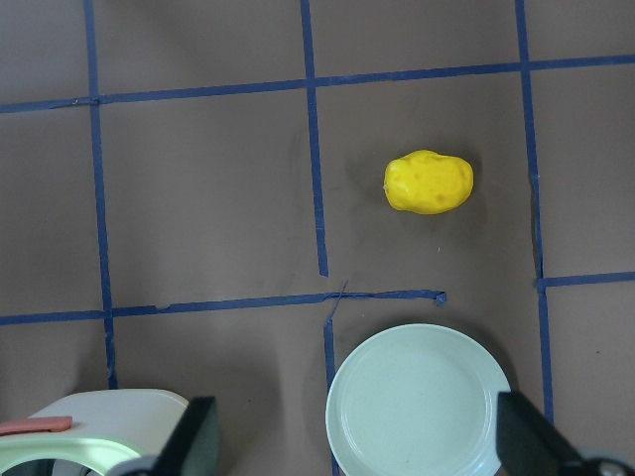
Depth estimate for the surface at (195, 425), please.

12.4cm.

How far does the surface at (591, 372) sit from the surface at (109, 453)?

I get 48.2cm.

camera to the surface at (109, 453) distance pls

The depth is 34.8cm.

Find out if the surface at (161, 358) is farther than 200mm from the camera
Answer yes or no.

Yes.

